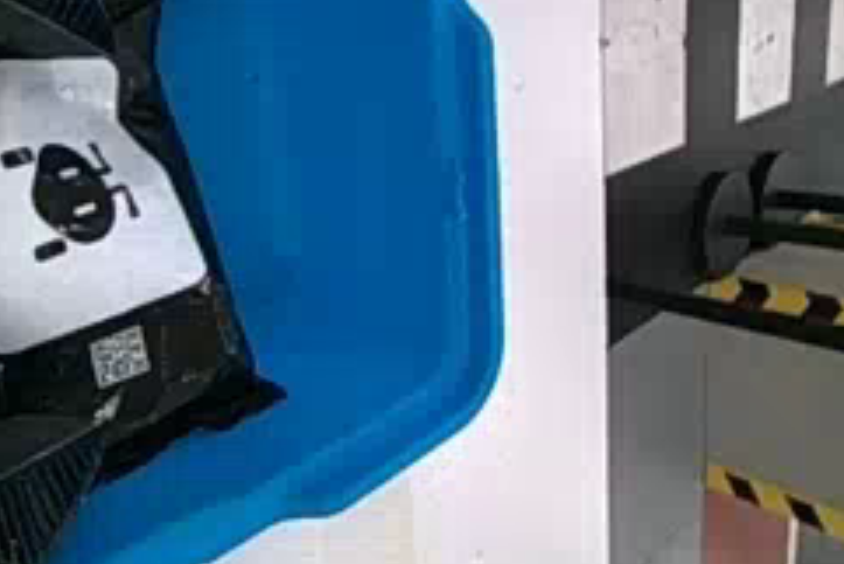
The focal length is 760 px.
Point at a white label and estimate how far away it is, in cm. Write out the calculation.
Location: (57, 201)
Opposite edges: (7, 64), (103, 320)
Size in the image = √((103 - 7)² + (320 - 64)²) = 273 px
Real size ≈ 6.3 cm
Depth = focal length × real size / size in the image = 760 × 6.3 / 273 = 17.5 cm
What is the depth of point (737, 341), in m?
2.262
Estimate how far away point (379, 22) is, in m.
0.216
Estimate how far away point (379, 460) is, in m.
0.210
